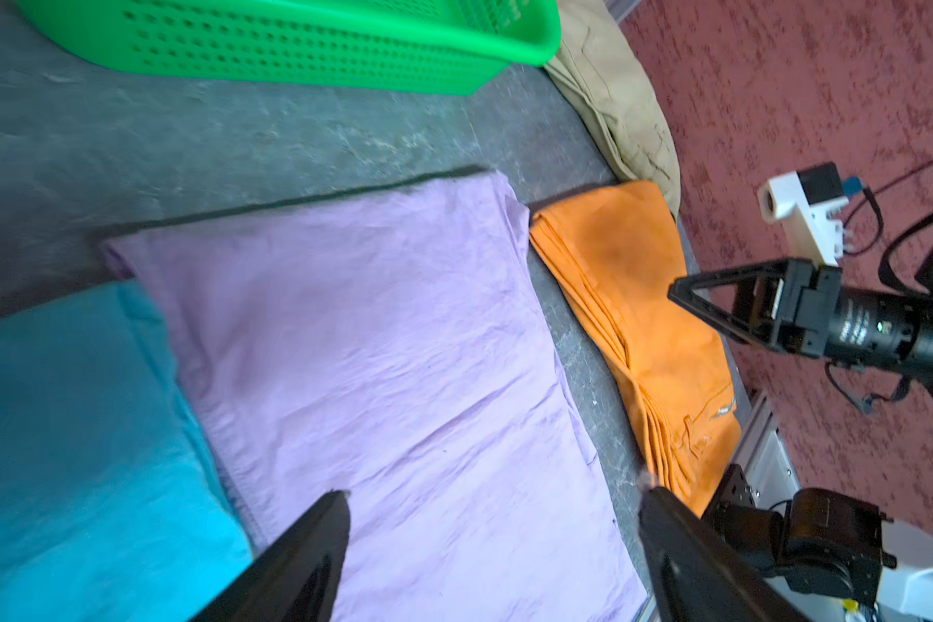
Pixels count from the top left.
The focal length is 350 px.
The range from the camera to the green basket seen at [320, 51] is 22.1 centimetres.
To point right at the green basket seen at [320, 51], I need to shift 11.1 centimetres to the left and 12.4 centimetres up.
